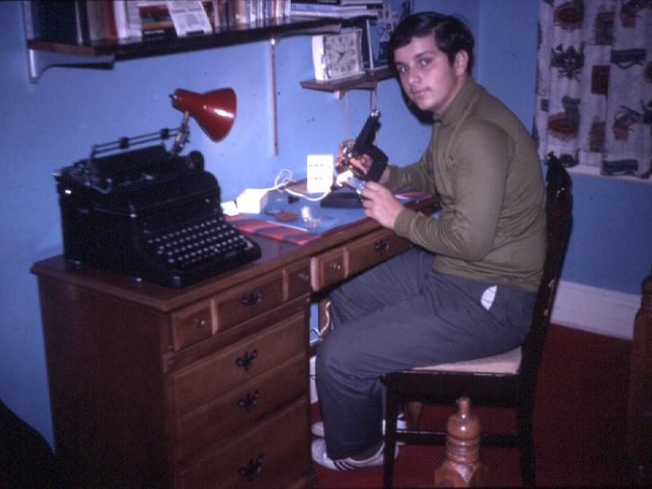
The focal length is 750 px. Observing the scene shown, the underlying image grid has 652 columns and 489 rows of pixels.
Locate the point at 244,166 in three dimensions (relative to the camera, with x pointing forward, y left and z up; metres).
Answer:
(2.83, 0.31, 0.29)

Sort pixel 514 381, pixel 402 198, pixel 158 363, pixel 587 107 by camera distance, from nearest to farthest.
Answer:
pixel 158 363 < pixel 514 381 < pixel 402 198 < pixel 587 107

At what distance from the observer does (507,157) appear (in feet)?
7.55

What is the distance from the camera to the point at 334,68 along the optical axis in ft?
9.80

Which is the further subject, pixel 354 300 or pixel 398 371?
pixel 354 300

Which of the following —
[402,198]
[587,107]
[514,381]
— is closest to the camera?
[514,381]

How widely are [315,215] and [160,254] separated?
0.75 m

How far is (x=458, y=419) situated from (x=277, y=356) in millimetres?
898

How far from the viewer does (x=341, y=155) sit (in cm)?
282

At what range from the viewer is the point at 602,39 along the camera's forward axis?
3.43 metres

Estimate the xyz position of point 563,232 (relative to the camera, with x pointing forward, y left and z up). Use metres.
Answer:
(2.20, -0.70, 0.04)

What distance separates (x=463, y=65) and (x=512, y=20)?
145cm

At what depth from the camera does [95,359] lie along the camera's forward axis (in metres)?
2.09

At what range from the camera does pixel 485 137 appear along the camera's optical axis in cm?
224

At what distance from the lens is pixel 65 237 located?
2.11 meters

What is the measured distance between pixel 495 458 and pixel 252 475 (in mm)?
1025

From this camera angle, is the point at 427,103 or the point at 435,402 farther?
the point at 435,402

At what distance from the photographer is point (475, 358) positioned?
240 cm

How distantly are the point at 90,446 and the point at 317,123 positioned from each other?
1.59m

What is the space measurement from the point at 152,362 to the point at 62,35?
0.90 m

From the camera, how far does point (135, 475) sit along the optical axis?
2.10m

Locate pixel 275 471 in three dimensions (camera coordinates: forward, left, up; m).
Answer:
(2.35, 0.16, -0.72)

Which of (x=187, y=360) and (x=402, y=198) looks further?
(x=402, y=198)
